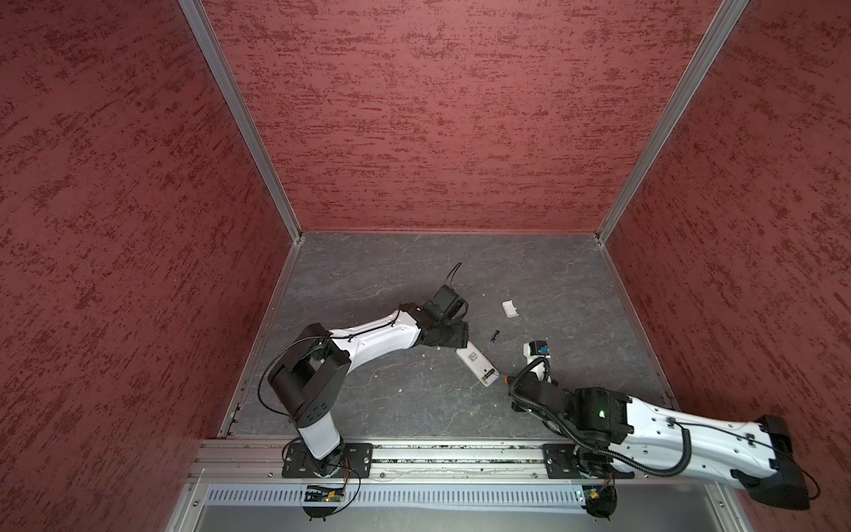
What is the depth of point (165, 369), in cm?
66.7
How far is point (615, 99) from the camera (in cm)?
88.5
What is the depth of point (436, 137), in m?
0.959
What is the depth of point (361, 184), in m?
1.102
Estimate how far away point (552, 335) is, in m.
0.971
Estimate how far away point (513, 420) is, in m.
0.815
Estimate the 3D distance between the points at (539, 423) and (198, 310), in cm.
87.8
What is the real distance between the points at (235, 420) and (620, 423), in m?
0.891
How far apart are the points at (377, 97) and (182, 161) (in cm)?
49.0
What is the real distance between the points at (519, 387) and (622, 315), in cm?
61.7
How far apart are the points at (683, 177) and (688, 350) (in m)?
0.470
